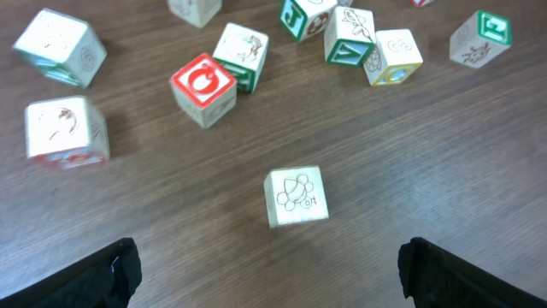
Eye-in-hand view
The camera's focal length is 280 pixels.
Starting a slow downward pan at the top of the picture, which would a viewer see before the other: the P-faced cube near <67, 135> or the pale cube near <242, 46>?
The pale cube.
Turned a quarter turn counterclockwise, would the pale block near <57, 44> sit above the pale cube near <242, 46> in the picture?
No.
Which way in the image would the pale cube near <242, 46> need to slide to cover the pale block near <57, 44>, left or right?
Left.
